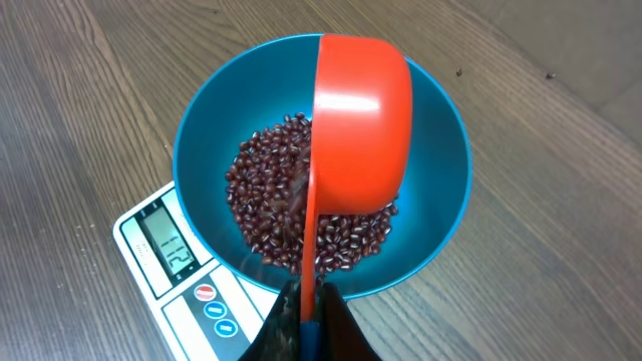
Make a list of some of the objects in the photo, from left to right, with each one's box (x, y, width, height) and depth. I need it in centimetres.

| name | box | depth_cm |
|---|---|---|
| white digital kitchen scale | [113, 182, 165, 179] | 22.5 |
| blue bowl | [174, 34, 298, 265] | 23.2 |

